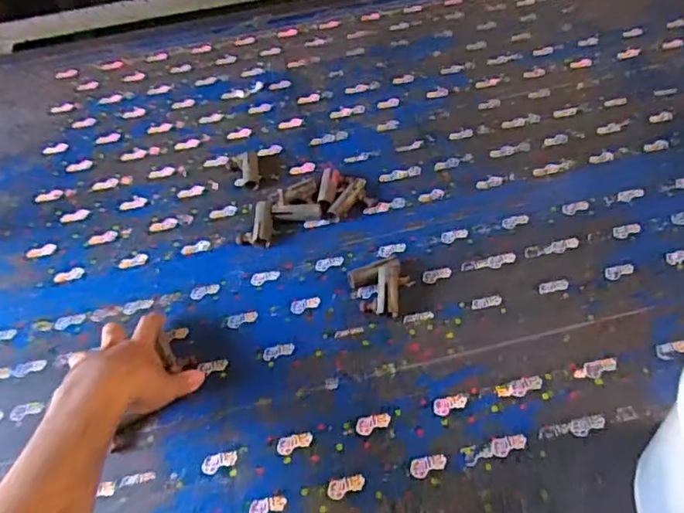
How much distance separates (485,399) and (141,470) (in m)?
0.332

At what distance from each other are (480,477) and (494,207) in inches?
13.35

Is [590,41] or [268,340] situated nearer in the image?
[268,340]

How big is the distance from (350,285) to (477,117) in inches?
14.05

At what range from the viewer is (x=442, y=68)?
925 millimetres

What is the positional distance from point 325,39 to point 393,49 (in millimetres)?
126

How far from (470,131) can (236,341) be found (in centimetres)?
44.7

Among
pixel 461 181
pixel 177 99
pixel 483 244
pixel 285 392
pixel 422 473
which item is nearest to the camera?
pixel 422 473

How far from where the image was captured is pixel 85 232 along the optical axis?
751mm

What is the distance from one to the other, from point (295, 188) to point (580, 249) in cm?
35.2

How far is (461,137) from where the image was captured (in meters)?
0.808

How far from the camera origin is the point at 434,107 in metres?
0.859

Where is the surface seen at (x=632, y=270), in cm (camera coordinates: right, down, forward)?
(32.3, 1.5, 63.5)

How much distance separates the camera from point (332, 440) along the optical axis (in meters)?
0.539

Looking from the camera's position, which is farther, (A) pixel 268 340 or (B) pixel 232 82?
(B) pixel 232 82

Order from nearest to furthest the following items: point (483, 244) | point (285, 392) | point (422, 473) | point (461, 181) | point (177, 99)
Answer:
point (422, 473) → point (285, 392) → point (483, 244) → point (461, 181) → point (177, 99)

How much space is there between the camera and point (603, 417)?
533 millimetres

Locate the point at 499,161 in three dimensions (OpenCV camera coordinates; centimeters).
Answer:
(21.2, -12.8, 77.2)

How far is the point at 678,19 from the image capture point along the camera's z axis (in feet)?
3.197

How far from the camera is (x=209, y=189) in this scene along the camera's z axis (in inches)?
30.71

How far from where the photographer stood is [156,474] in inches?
20.93

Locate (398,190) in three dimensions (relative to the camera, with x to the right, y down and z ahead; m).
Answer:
(0.074, -0.087, 0.753)
